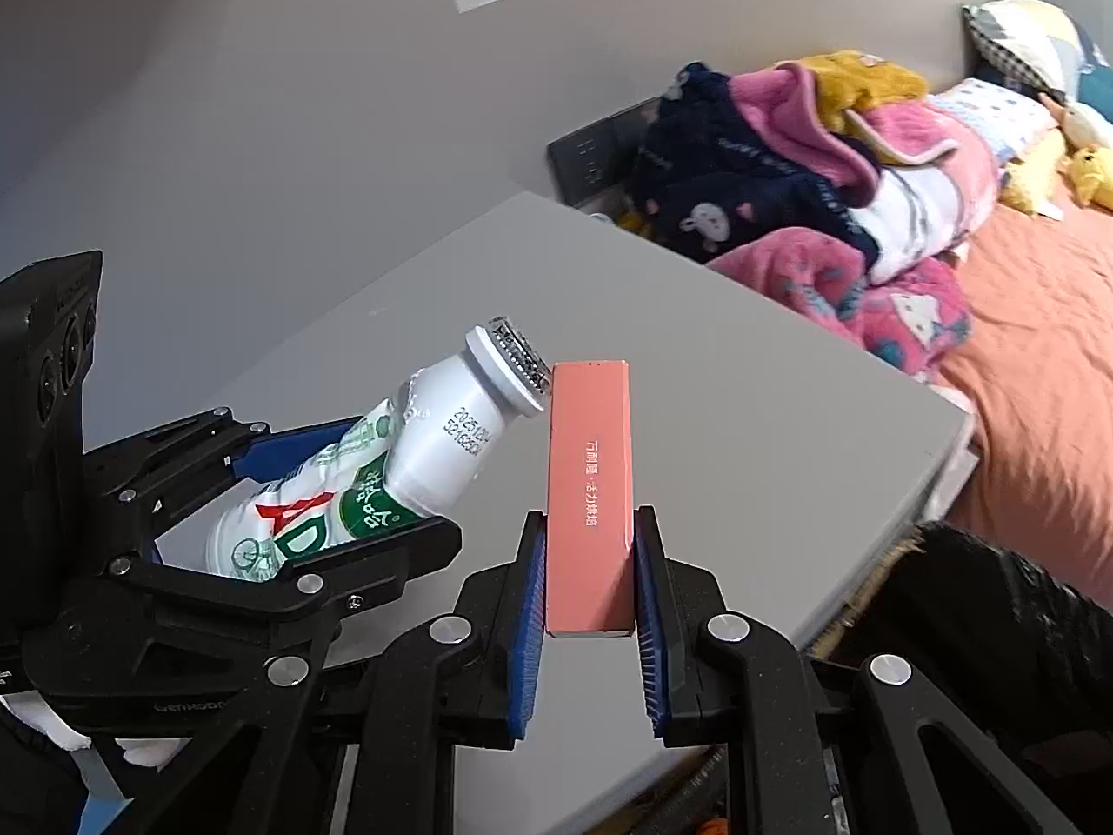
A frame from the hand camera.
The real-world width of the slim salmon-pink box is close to 0.019 metres.
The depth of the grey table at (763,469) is 0.265 metres.
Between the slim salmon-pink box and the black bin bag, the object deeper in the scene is the black bin bag.
